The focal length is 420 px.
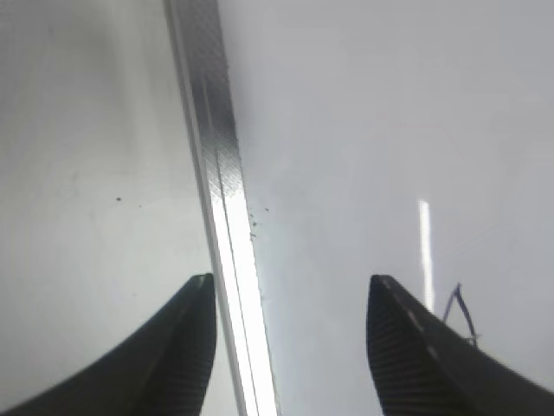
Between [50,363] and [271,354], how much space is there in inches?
4.05

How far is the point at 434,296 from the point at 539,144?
0.344 ft

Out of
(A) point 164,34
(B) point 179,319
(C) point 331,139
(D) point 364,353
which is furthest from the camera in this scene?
(D) point 364,353

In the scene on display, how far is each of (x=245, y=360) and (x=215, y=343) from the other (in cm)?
10.9

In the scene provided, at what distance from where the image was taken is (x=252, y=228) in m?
0.200

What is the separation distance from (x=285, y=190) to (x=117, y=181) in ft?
0.243

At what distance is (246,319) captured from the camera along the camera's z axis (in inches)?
8.29

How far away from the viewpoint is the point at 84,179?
0.575ft

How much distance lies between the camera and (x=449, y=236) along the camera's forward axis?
0.787ft

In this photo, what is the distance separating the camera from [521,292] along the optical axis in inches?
10.64

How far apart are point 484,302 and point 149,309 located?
19.6 cm

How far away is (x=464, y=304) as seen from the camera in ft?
0.843

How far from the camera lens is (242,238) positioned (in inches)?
7.75

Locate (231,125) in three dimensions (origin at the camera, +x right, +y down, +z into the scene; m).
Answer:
(-0.020, -0.030, 0.184)

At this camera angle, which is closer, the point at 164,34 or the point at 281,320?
the point at 164,34

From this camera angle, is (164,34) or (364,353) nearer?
(164,34)

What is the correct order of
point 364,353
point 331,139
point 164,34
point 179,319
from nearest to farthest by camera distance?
point 179,319, point 164,34, point 331,139, point 364,353

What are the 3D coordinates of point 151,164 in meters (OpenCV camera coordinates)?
(-0.054, -0.013, 0.182)

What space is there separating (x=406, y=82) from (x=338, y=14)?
1.88 inches

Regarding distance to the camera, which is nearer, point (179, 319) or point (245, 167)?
point (179, 319)

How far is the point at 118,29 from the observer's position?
0.540 feet

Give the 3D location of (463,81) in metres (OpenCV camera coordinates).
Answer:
(0.094, -0.057, 0.216)

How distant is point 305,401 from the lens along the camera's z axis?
0.238 metres
